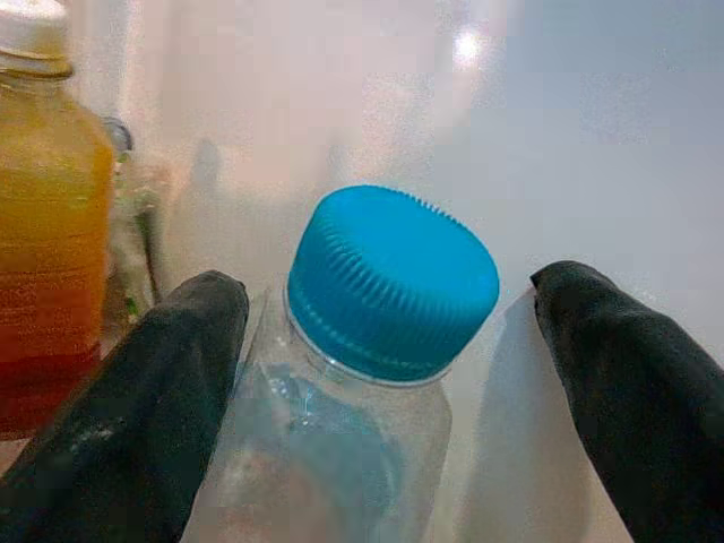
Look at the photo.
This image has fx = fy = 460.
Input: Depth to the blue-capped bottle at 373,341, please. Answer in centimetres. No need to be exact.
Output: ~7 centimeters
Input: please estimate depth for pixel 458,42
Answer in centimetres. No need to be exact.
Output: ~12 centimeters
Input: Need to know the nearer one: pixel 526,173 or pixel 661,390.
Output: Pixel 661,390
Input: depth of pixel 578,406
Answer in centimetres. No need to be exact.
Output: ~8 centimeters
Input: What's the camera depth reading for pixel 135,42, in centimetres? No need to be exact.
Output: ~31 centimeters
